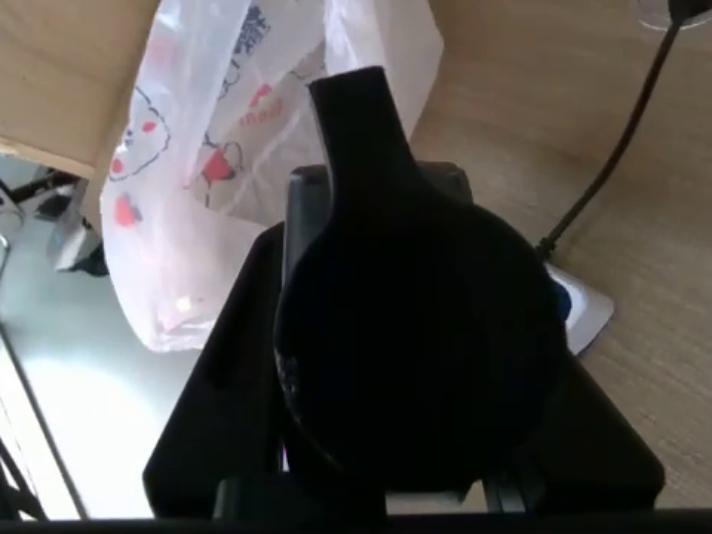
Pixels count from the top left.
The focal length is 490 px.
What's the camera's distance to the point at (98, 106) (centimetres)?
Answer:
62.0 cm.
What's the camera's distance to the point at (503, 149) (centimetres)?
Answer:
31.7 cm.
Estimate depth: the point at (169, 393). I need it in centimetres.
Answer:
164.6 cm.
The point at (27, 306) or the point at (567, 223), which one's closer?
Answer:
The point at (567, 223).
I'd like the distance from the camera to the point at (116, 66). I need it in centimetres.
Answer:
60.7 cm.
